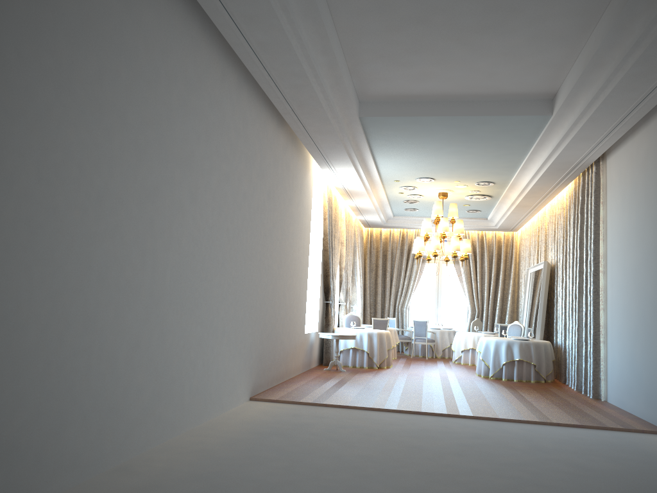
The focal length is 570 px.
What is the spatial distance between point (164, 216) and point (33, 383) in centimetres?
205

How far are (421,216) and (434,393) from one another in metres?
9.38

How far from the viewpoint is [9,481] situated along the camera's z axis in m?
3.37

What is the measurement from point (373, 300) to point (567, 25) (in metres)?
13.6

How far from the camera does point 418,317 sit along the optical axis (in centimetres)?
2538

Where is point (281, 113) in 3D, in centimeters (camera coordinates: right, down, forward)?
(-68, -192, 825)

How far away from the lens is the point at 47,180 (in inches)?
143

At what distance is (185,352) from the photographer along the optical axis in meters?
5.78

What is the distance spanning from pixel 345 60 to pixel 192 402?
15.3 feet

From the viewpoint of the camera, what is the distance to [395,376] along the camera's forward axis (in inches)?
452

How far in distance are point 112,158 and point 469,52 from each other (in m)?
4.73

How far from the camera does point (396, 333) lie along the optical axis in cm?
1589

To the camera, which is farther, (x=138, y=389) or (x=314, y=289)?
(x=314, y=289)

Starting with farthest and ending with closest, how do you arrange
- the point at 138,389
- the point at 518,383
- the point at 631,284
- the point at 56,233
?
the point at 518,383, the point at 631,284, the point at 138,389, the point at 56,233

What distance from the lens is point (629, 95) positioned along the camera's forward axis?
6.94 meters

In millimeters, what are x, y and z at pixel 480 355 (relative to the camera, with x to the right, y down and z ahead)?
(3291, 2362, 12287)

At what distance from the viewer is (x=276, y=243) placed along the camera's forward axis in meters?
9.05

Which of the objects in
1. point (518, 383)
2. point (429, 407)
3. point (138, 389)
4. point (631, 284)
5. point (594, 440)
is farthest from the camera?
point (518, 383)

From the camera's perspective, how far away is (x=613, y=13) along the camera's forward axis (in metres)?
5.72

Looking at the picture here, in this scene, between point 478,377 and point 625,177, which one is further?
point 478,377

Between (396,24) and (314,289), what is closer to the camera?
(396,24)

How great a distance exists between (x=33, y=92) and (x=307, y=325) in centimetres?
980

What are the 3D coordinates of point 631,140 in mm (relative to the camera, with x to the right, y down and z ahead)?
(4614, -1616, 8660)
